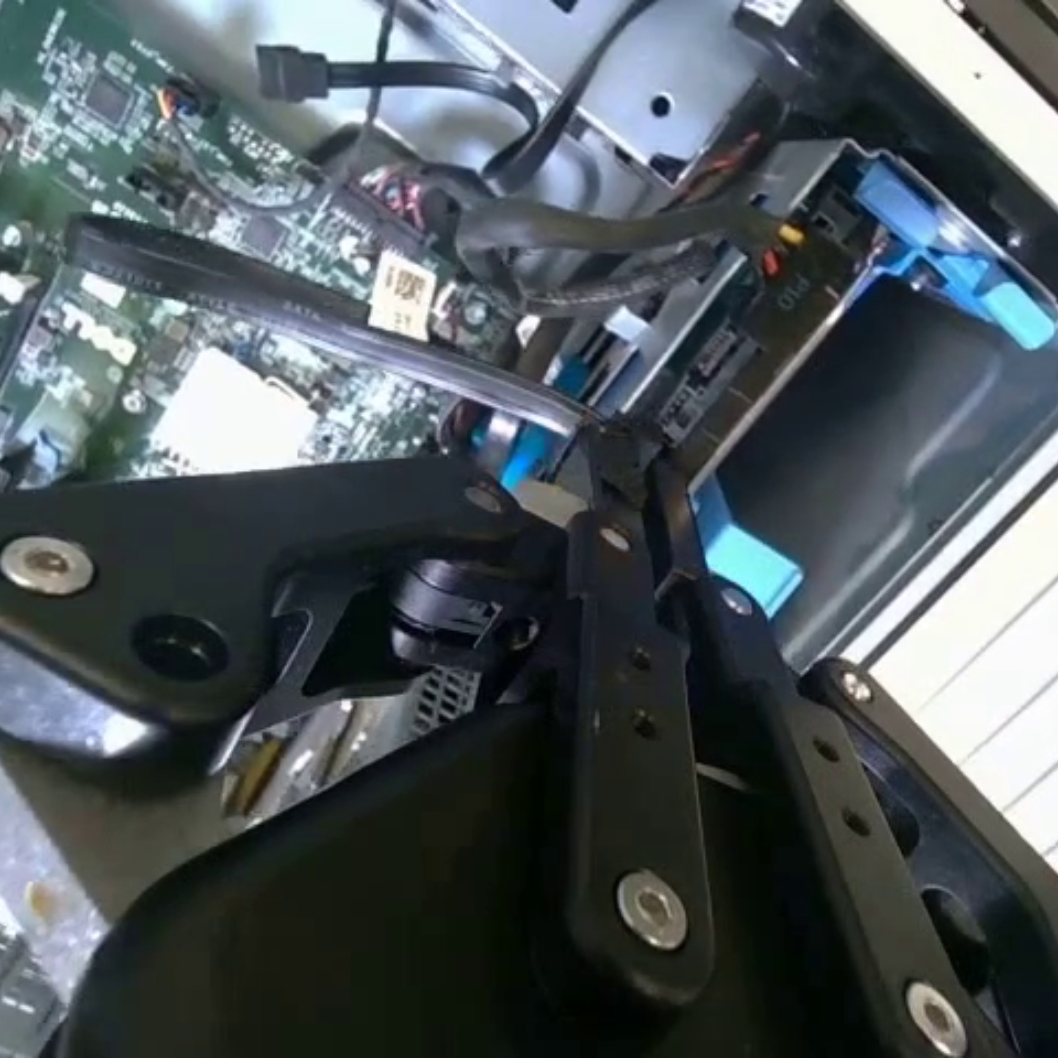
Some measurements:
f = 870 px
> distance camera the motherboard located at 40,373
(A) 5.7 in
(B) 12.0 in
(B)
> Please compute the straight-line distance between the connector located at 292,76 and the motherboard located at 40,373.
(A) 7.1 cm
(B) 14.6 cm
(B)
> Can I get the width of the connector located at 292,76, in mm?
19 mm
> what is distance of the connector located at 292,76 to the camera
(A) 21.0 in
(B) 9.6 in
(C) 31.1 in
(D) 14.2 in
(B)
